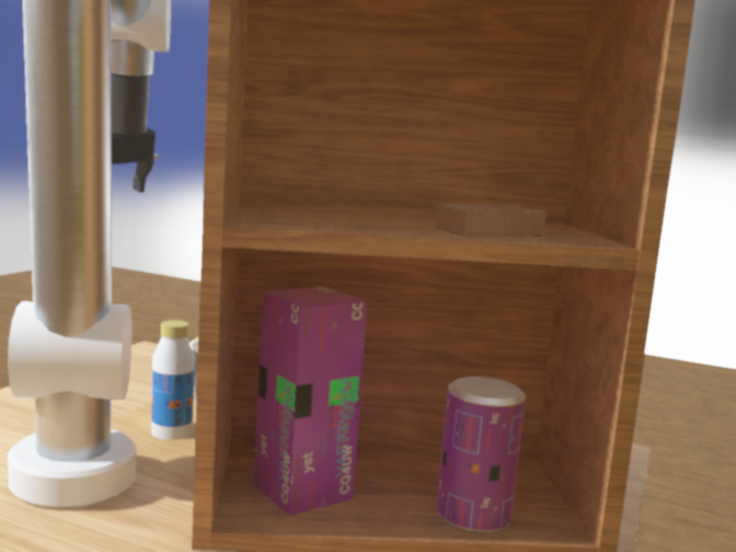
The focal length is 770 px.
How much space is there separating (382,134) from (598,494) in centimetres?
38.4

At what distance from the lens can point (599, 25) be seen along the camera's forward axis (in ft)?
2.396

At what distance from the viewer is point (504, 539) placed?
2.191 ft

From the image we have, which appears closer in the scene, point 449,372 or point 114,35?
point 449,372

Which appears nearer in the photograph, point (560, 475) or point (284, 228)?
point (284, 228)

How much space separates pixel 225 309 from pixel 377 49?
294mm

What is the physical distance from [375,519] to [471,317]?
0.234 m

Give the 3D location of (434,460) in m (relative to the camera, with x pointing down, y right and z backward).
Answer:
(0.194, 0.069, -0.818)

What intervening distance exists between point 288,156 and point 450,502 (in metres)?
0.357

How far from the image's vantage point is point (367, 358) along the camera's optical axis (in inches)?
31.65

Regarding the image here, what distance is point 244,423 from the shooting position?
806 mm

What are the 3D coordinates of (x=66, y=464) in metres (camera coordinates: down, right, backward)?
(0.172, -0.275, -0.691)

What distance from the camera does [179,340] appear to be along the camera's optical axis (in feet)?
2.765

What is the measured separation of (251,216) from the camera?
2.210 ft

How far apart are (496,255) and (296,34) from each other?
11.85 inches

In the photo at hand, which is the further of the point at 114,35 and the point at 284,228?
the point at 114,35

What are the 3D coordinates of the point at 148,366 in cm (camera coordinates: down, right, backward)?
(13.0, -31.7, -110.2)

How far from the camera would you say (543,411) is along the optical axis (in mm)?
825

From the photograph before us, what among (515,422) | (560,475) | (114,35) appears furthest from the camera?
(114,35)

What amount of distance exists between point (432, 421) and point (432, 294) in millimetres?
137

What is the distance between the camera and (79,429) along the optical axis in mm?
695

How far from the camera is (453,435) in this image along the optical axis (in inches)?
26.32

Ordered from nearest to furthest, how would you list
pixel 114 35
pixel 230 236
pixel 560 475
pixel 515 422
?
pixel 230 236 → pixel 515 422 → pixel 560 475 → pixel 114 35
